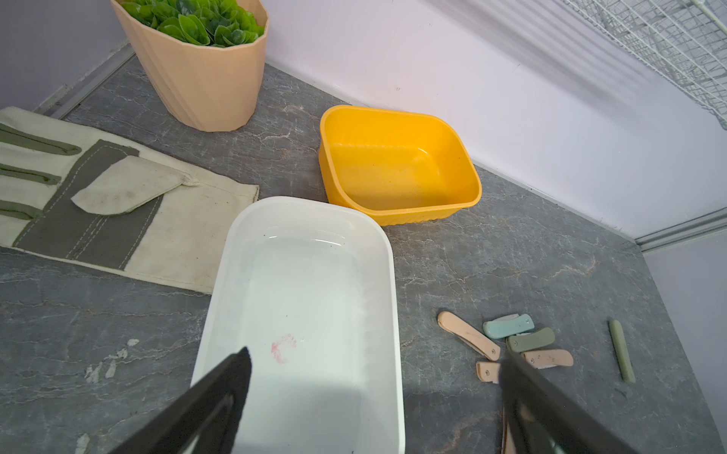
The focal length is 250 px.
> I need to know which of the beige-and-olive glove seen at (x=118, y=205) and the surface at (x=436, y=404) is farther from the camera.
surface at (x=436, y=404)
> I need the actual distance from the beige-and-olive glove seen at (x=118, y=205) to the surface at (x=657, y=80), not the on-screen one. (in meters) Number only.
0.758
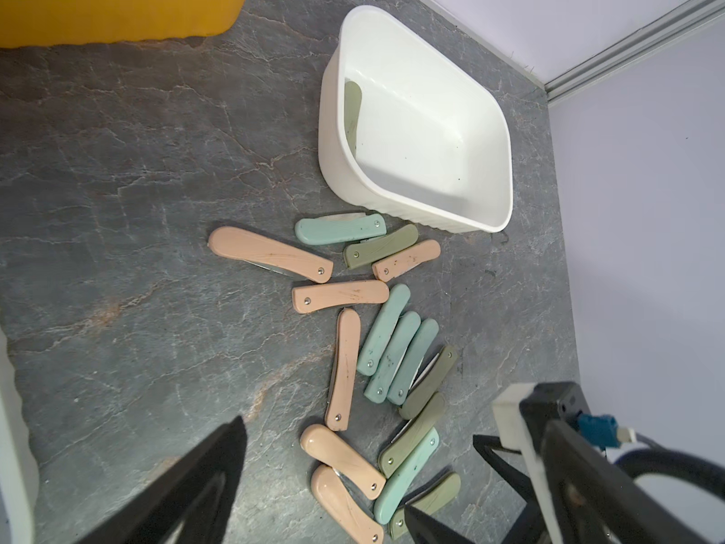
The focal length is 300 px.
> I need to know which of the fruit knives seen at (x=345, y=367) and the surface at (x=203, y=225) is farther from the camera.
fruit knives seen at (x=345, y=367)
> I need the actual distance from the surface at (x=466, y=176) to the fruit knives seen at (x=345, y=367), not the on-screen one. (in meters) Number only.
0.289
